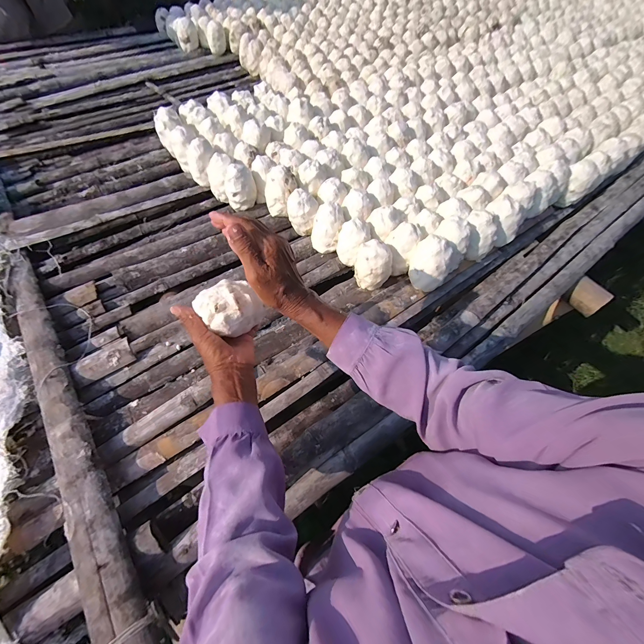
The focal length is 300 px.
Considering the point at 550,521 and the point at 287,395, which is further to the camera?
the point at 287,395

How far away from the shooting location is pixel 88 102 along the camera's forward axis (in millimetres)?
1019

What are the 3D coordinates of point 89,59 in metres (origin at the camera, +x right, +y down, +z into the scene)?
(-0.869, -0.981, 1.131)

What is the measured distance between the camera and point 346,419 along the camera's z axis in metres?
0.53

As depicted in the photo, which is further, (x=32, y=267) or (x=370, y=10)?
(x=370, y=10)

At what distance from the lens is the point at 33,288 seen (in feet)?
2.09

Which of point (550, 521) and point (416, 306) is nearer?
point (550, 521)

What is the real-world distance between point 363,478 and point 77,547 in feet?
2.46

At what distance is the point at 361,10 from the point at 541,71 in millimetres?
769

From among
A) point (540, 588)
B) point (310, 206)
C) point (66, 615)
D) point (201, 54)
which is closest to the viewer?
point (540, 588)

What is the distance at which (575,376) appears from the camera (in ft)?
4.02

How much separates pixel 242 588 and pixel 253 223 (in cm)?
35.5

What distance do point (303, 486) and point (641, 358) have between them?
5.031ft

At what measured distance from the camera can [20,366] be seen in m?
0.56

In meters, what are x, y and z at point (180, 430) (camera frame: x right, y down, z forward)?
(-0.238, 0.183, 0.507)

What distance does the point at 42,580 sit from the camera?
1.335 feet

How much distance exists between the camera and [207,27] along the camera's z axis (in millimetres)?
1148

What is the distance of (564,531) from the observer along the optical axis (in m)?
0.16

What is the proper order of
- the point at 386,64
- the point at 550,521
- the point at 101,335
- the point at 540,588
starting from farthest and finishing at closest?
the point at 386,64 → the point at 101,335 → the point at 550,521 → the point at 540,588

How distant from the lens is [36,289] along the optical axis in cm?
63.6

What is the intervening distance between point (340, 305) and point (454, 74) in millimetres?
956

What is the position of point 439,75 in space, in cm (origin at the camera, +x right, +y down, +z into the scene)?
(39.3, -82.4, 101.1)

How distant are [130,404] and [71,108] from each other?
107.7 cm
